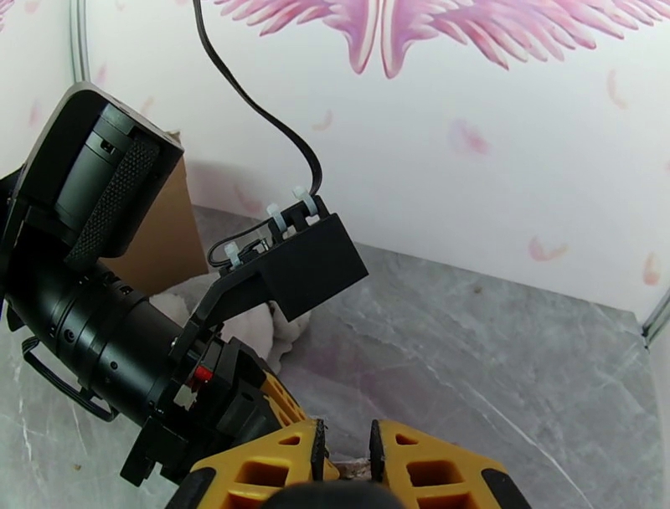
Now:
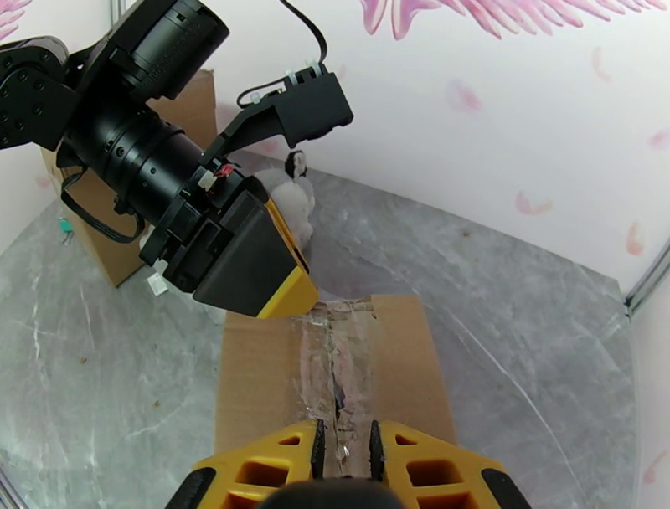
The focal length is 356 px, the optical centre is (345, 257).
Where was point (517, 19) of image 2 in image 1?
[524, 45]
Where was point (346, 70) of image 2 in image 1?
[332, 117]
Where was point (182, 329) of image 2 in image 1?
hidden
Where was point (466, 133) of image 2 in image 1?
[472, 180]
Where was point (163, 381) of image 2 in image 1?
[166, 493]
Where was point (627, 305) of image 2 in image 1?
[645, 335]
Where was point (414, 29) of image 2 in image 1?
[408, 64]
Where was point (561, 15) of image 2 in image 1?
[572, 36]
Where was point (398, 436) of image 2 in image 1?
on the gripper
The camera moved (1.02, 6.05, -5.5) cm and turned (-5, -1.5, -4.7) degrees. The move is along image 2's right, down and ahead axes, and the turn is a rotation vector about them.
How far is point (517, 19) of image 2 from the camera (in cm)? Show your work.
Same point in image 1: (524, 45)
Lens distortion: too large to triangulate
Depth ≈ 34.4 cm
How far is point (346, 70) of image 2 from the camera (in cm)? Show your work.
Same point in image 1: (332, 117)
Lens distortion: too large to triangulate
Depth ≈ 49.0 cm
